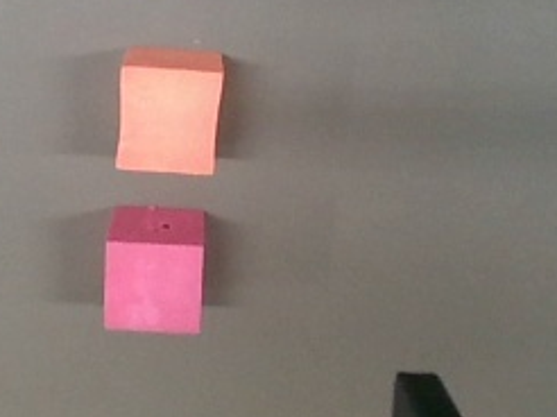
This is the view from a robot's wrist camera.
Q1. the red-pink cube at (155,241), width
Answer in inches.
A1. 2.3 inches

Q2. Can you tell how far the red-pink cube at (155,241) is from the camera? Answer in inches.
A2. 21.3 inches

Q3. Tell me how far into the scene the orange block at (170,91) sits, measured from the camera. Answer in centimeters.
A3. 51.4 centimeters

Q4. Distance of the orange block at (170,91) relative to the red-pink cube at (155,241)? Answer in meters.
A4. 0.097 meters

